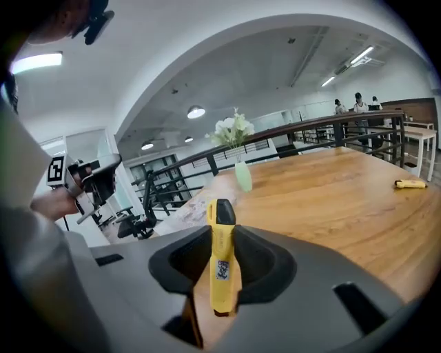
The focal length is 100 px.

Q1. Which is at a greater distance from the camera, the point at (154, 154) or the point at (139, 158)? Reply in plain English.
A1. The point at (154, 154) is more distant.

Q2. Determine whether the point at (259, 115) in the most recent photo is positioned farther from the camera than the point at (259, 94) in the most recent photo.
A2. Yes.

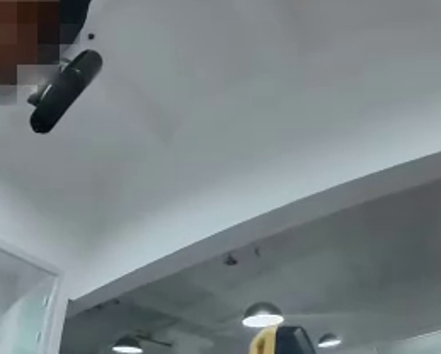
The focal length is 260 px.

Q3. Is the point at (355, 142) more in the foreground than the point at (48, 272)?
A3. Yes.

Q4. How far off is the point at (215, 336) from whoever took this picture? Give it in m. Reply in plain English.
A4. About 5.93 m.

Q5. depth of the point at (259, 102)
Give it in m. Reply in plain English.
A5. Approximately 2.33 m.

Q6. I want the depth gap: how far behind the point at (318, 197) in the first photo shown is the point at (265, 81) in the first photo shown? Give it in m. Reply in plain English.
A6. Just about 3.48 m.

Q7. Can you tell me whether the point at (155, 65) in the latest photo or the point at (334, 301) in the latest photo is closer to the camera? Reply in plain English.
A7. The point at (155, 65) in the latest photo is closest.

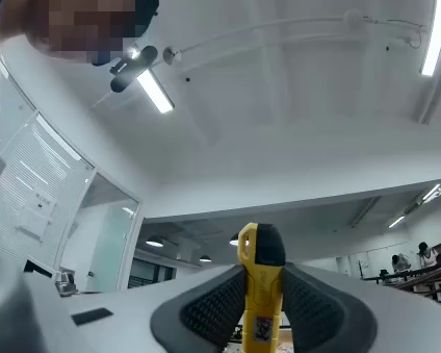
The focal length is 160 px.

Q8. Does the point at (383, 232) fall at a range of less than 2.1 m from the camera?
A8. No.

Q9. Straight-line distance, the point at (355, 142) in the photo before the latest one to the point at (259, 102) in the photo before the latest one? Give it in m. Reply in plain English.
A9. Close to 1.13 m.

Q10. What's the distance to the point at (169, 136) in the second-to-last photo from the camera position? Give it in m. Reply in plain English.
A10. Its depth is about 2.94 m.

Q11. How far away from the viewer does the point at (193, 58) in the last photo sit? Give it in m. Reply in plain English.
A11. I'd say 2.11 m.

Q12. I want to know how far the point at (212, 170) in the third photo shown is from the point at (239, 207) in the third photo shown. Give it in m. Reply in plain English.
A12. Best guess: 0.94 m.

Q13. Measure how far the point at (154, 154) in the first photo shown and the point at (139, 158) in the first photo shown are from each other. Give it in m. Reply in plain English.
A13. Around 0.85 m, point to point.

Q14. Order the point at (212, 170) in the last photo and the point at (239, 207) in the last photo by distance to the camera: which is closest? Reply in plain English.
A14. The point at (239, 207) in the last photo, it seems.

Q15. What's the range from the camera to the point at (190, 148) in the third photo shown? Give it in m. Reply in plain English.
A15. That's 3.43 m.

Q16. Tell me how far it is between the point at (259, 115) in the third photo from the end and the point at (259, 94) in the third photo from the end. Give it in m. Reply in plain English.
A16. Looks like 1.31 m.

